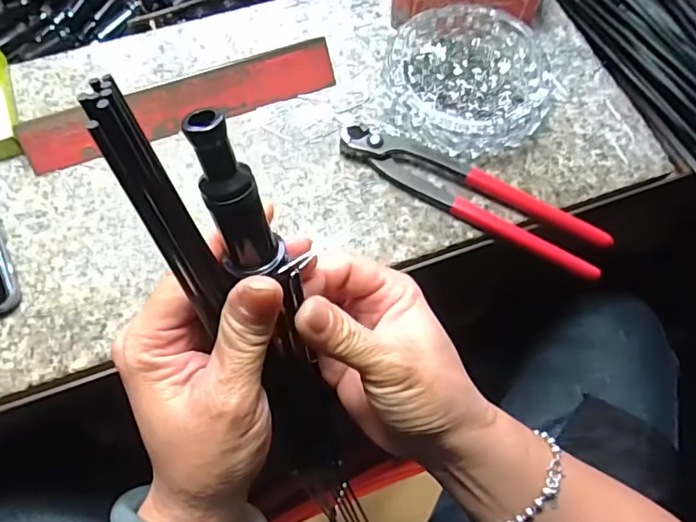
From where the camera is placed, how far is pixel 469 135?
14.99 inches

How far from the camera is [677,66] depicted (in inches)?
16.66

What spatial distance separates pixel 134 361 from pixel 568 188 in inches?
12.77

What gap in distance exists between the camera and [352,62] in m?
0.425

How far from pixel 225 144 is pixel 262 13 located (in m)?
0.326

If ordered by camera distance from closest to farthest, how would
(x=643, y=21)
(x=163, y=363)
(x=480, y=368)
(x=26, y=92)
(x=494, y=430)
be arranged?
(x=163, y=363) < (x=494, y=430) < (x=26, y=92) < (x=643, y=21) < (x=480, y=368)

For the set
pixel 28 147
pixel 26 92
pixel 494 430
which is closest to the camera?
pixel 494 430

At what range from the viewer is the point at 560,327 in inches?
20.07

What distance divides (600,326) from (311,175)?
1.015 feet

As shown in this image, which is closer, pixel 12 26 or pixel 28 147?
pixel 28 147

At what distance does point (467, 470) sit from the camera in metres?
0.258

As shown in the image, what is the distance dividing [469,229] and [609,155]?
129mm

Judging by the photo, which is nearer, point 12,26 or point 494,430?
point 494,430

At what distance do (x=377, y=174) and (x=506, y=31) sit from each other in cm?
16.0

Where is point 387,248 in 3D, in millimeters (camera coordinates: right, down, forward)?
(27, -8, 360)

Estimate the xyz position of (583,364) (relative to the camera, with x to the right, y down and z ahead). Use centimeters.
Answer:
(21.4, 9.5, 48.4)

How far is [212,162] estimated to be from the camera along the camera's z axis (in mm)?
163

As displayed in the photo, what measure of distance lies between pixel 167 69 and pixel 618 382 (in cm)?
46.3

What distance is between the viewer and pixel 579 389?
1.550ft

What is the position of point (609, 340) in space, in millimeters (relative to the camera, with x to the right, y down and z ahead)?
(238, 73, 485)

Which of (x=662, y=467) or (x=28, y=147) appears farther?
(x=662, y=467)

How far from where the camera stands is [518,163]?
15.60 inches

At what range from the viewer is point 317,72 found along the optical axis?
0.402m
